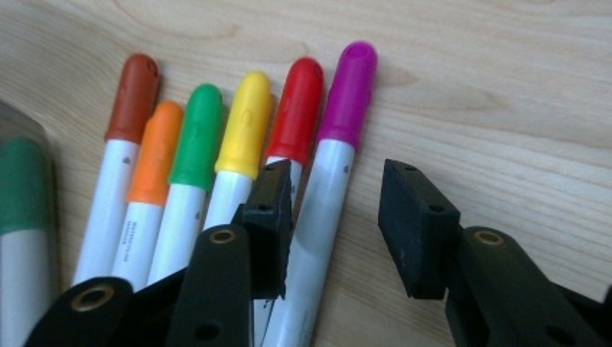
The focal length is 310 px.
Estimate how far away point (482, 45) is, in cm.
13.5
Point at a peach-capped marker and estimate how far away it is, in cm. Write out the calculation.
Pixel: (147, 194)
Edges: (130, 191), (165, 199)
Size in the image = √((165 - 130)² + (199 - 191)²) = 36 px
Physical size ≈ 1.5 cm
Distance from the camera = focal length × physical size / size in the image = 310 × 1.5 / 36 = 12.9 cm
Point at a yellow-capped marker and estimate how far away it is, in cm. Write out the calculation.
Pixel: (237, 166)
Edges: (220, 147), (260, 156)
Size in the image = √((260 - 220)² + (156 - 147)²) = 41 px
Physical size ≈ 1.6 cm
Distance from the camera = focal length × physical size / size in the image = 310 × 1.6 / 41 = 12.1 cm
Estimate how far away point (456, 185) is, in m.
0.12
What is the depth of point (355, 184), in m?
0.13
